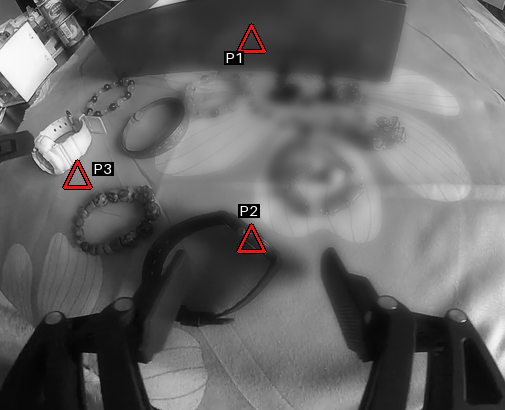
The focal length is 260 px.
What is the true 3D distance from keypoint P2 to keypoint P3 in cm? About 17.5cm apart.
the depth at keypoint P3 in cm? It's 18.6cm away.
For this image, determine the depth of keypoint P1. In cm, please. Close to 16.6cm.
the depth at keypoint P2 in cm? I'd estimate 11.2cm.
